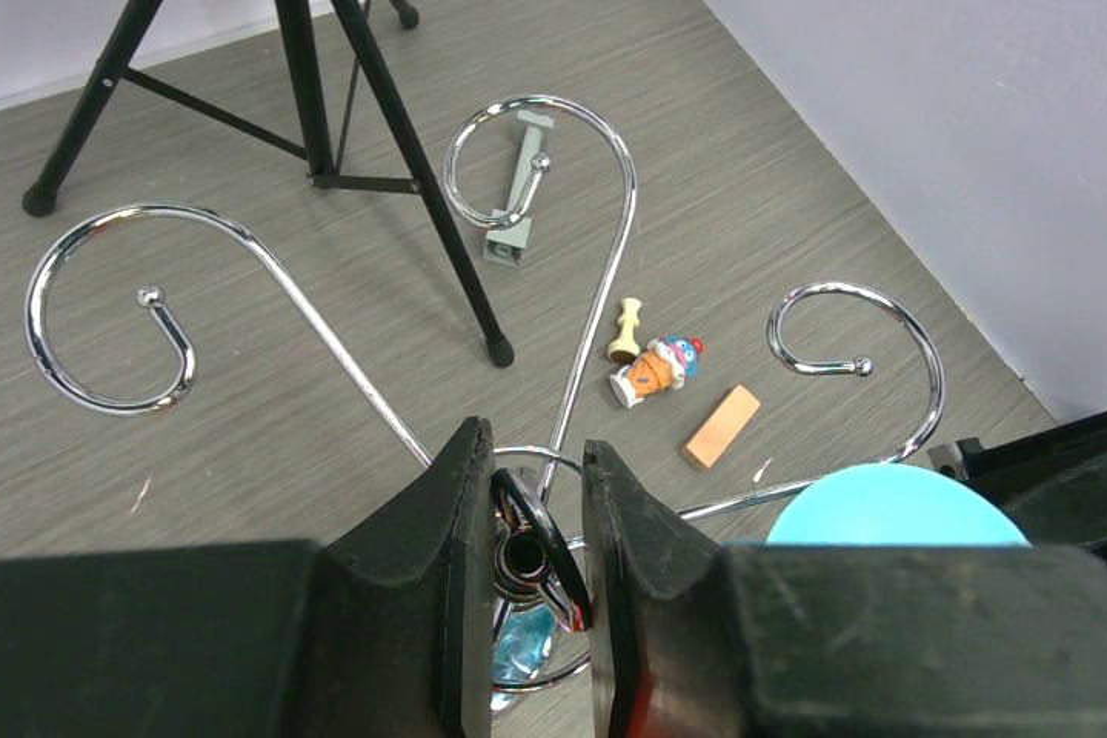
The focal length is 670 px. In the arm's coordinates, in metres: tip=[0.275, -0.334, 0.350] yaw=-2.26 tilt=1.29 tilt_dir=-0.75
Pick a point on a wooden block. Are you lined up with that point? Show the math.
Wooden block: at (703, 449)
Going straight down, the gripper lands at: (450, 591)
Gap right in the image ~ 0.184 m
Gap up in the image ~ 0.107 m
Image right, in the arm's axes = (cos(yaw), sin(yaw)) = (cos(-2.26), sin(-2.26)) = (-0.636, -0.772)
Image up, in the arm's axes = (-sin(yaw), cos(yaw)) = (0.772, -0.636)
Move = gap right * image right + gap up * image up = 0.184 * (-0.636, -0.772) + 0.107 * (0.772, -0.636) = (-0.034, -0.210) m
Goal = tip + move = (0.275, -0.334) + (-0.034, -0.210) = (0.241, -0.544) m
Distance to move = sqrt((-0.034)**2 + (-0.210)**2) = 0.213 m
Lined up (within 0.02 m)? 0.213 >= 0.02, so no
